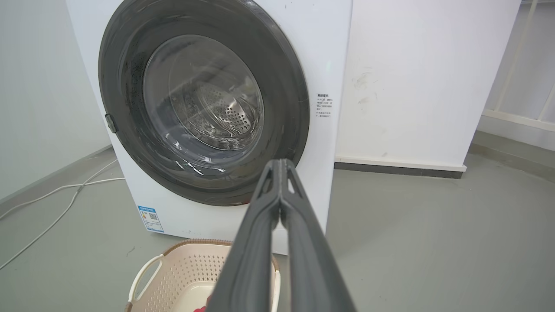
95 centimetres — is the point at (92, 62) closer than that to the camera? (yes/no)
Yes.
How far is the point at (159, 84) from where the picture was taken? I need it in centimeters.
Around 52.5 centimetres.
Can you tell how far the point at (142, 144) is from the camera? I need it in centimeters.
Around 54.6 centimetres.
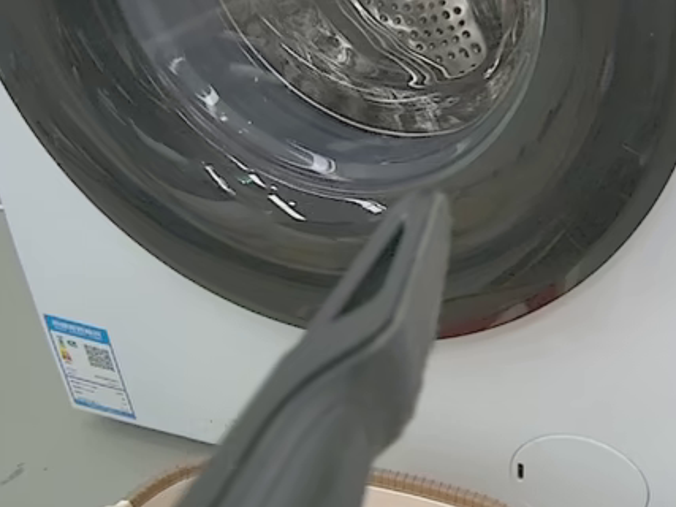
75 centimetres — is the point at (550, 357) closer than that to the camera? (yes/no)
Yes.
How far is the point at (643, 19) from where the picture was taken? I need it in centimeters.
Around 37.6 centimetres.
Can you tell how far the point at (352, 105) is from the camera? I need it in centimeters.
Around 59.9 centimetres.
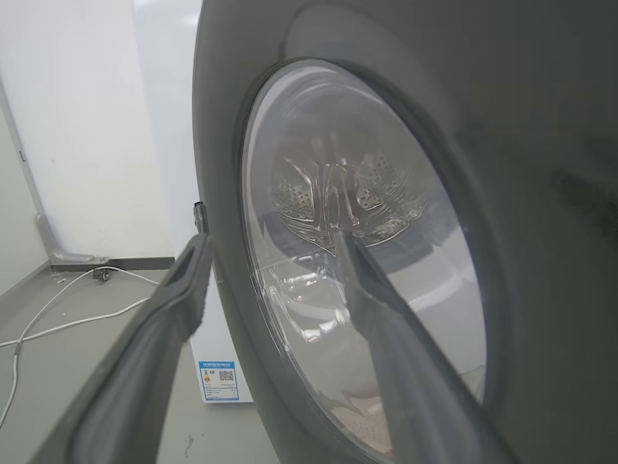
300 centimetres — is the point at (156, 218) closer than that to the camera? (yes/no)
Yes.
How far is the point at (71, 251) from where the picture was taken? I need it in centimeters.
Around 113.7 centimetres.
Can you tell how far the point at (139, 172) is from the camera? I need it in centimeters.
Around 102.9 centimetres.
